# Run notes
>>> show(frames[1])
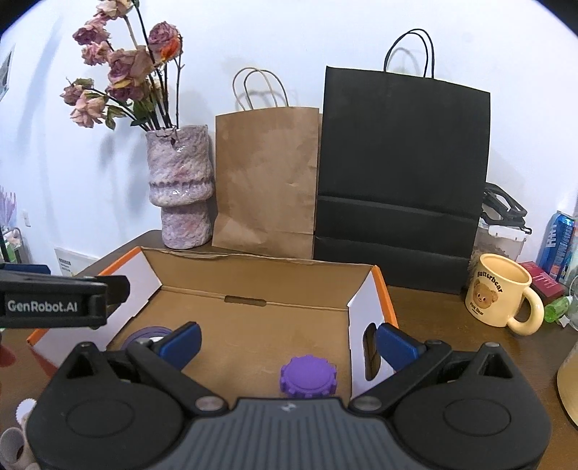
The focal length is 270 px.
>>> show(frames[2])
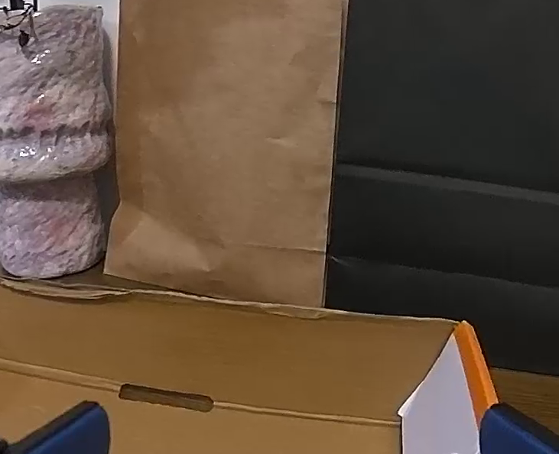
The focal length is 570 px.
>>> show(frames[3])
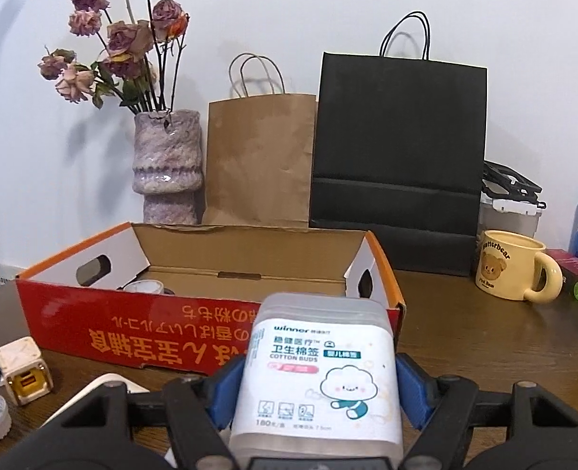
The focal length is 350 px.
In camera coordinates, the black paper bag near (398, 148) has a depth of 49.6 cm.
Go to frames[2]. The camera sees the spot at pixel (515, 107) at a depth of 33.5 cm.
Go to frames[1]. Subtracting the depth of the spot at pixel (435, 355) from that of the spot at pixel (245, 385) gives 16.3 cm.
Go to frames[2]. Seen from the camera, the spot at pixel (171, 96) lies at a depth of 46.1 cm.
